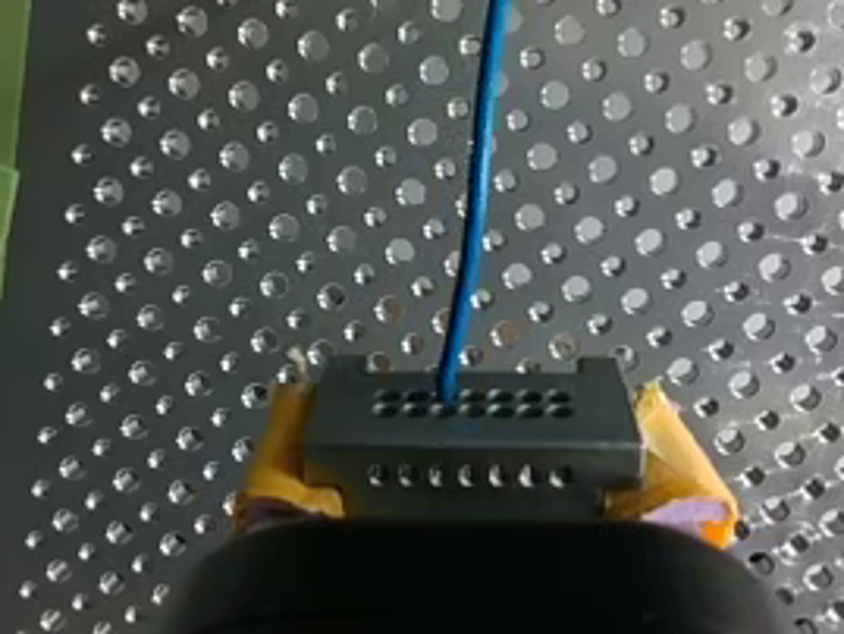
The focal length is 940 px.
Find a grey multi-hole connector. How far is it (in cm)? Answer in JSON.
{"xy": [516, 453], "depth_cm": 11.5}
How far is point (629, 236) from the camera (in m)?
0.308
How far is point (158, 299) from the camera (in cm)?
32.3
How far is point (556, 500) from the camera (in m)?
0.119
